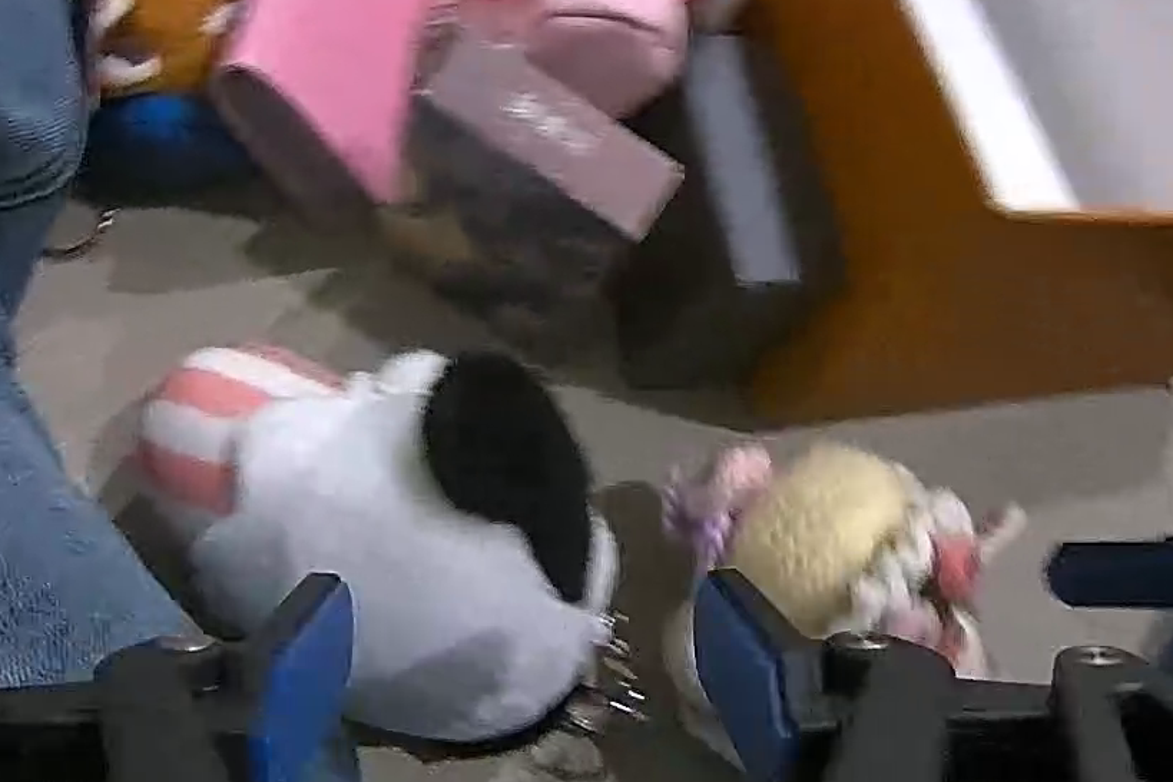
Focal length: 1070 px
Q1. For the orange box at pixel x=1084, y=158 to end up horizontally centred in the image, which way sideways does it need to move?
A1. left

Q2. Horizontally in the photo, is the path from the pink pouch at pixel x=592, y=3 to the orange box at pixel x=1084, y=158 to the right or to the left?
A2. right

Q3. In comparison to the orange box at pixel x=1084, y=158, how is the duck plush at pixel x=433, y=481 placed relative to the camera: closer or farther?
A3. closer

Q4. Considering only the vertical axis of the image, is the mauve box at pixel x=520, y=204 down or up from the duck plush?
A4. up

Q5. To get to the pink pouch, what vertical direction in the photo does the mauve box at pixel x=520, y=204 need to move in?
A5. up

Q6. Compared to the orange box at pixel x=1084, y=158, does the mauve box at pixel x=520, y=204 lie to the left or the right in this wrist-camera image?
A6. left

